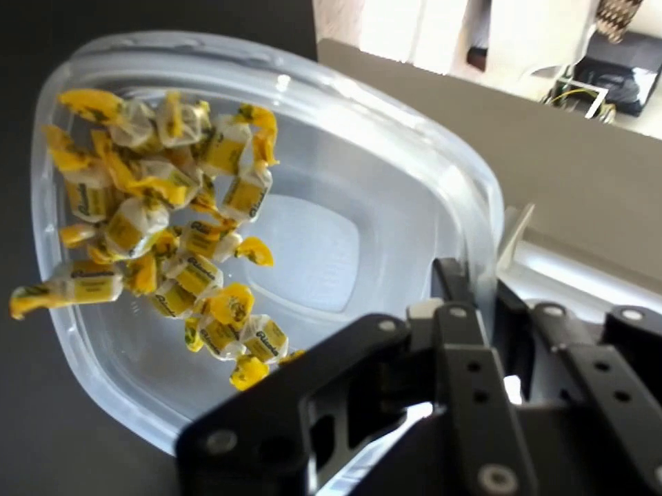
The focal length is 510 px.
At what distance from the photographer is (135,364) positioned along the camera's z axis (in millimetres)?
246

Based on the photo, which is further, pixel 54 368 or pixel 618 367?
pixel 54 368

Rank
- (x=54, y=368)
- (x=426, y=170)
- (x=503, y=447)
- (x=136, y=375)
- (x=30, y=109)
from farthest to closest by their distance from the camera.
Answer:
1. (x=54, y=368)
2. (x=30, y=109)
3. (x=136, y=375)
4. (x=426, y=170)
5. (x=503, y=447)

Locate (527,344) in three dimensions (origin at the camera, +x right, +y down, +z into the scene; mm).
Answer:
(47, 23, 117)

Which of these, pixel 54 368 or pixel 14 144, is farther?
pixel 54 368

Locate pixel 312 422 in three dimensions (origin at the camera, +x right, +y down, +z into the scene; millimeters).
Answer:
(-3, 33, 96)

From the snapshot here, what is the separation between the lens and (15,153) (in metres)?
0.307

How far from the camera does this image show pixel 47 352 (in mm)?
377

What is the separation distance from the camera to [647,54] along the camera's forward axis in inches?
99.18

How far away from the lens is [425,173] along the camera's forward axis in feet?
0.489

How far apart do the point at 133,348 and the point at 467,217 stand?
17.4 cm

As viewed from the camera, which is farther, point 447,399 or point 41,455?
point 41,455

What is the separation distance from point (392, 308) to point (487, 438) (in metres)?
0.152

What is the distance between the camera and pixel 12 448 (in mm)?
388

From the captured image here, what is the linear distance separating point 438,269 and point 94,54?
0.407 ft

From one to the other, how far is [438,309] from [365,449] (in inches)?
1.50

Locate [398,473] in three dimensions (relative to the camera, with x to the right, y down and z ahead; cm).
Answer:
(1.1, 3.6, 8.0)

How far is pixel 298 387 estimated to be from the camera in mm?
99

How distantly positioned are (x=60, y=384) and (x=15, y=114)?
0.203 metres

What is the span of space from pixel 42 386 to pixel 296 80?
0.344 m

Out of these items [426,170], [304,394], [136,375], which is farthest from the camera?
[136,375]

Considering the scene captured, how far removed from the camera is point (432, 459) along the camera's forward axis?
8.2cm

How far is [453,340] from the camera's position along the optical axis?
111 mm
